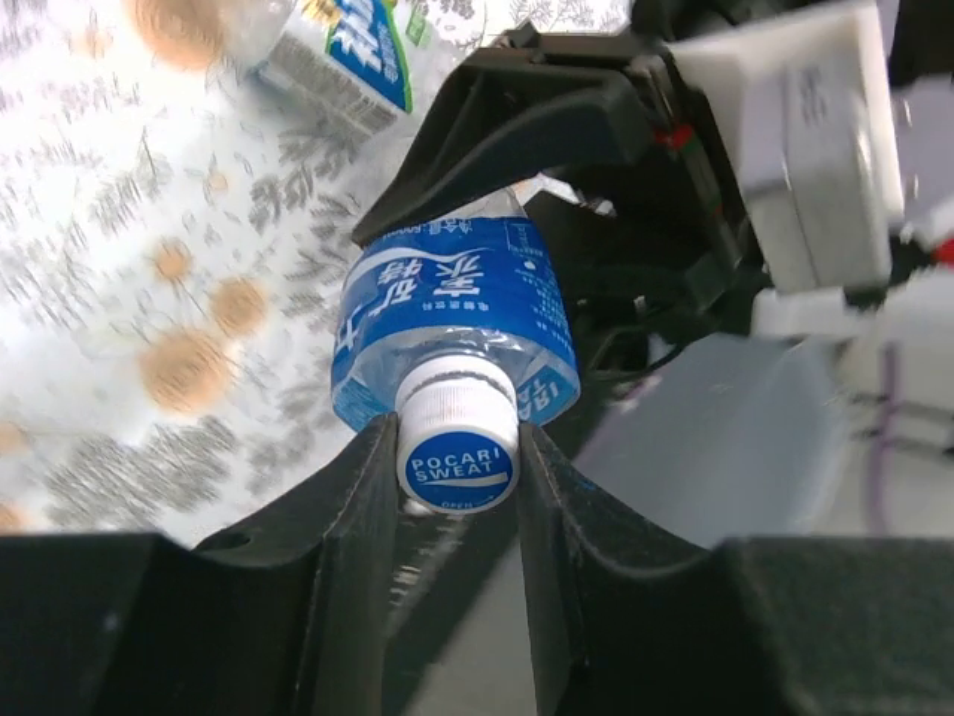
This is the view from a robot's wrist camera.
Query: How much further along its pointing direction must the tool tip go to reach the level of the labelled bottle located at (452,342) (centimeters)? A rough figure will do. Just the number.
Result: 2
